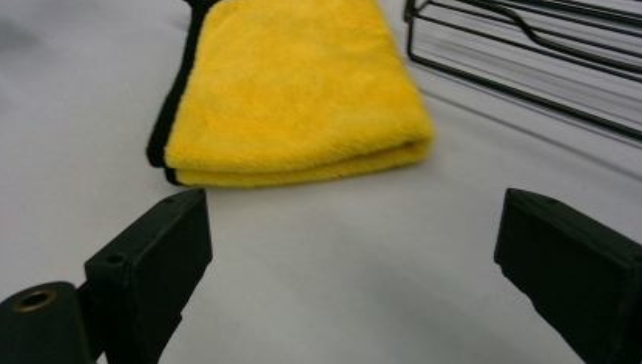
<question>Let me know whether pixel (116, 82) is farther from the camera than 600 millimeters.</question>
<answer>No</answer>
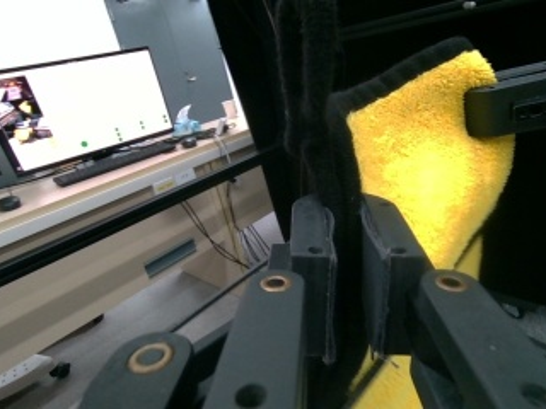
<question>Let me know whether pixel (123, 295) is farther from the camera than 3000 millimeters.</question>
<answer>No</answer>
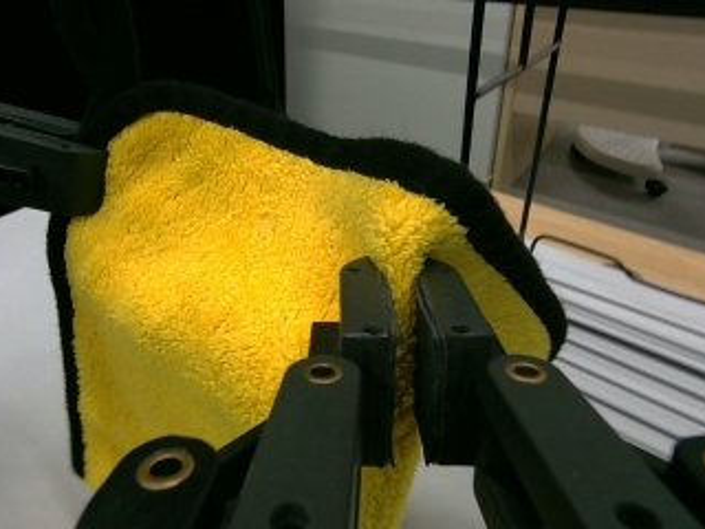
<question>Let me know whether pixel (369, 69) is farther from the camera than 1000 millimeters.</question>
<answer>Yes</answer>
